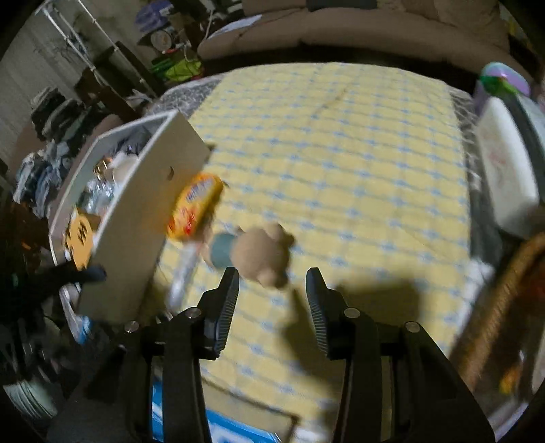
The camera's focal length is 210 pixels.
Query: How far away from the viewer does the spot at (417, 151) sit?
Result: 22.1 cm
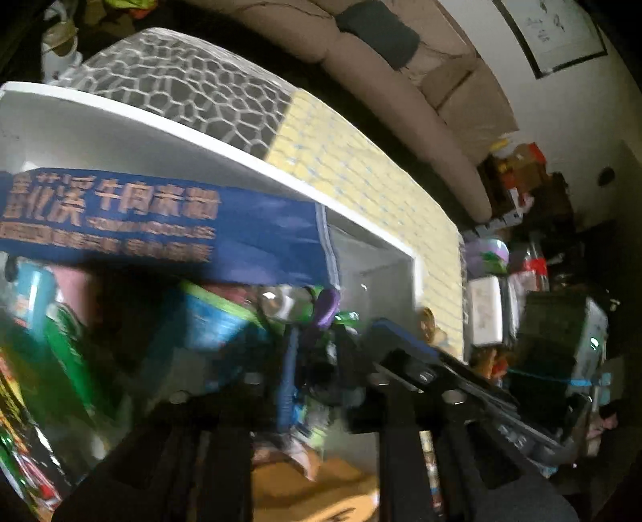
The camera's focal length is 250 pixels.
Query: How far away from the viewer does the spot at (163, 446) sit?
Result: 4.5 cm
